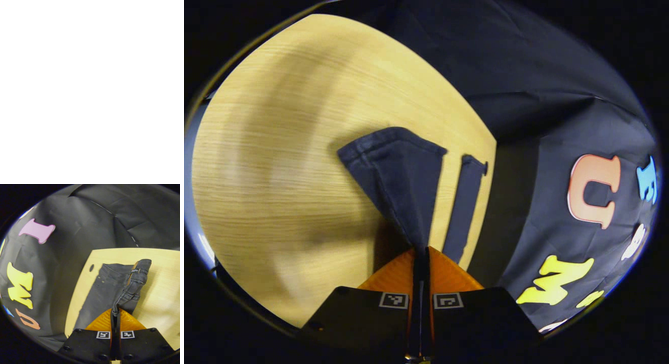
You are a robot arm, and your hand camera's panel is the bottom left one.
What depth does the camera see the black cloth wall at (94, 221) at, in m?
0.550 m
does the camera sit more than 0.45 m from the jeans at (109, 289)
nope
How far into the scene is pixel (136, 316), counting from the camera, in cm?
16.3 cm
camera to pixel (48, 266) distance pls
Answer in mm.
549 mm
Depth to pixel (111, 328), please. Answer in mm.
70 mm
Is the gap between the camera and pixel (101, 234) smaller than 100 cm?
yep
